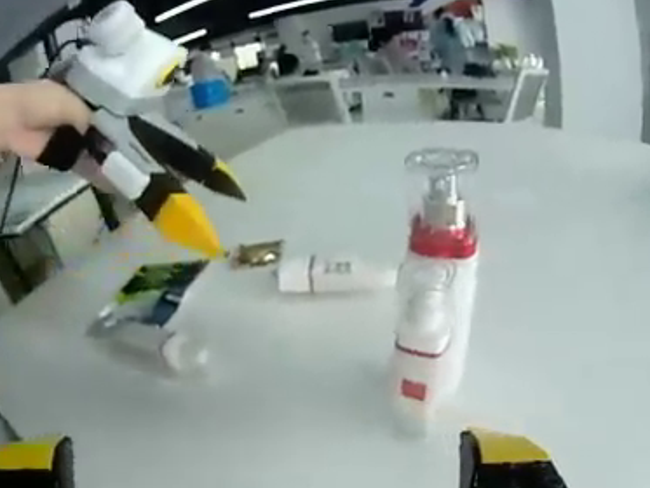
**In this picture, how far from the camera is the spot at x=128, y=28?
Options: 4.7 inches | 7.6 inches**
7.6 inches

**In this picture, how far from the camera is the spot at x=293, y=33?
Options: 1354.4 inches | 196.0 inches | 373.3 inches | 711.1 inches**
196.0 inches

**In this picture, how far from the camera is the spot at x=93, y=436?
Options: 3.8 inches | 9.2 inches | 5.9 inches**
9.2 inches

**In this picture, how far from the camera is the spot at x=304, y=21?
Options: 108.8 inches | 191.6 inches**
191.6 inches

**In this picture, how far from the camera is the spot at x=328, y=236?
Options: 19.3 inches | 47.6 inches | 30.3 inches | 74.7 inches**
19.3 inches

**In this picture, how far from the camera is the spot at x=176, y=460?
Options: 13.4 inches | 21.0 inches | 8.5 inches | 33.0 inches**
8.5 inches

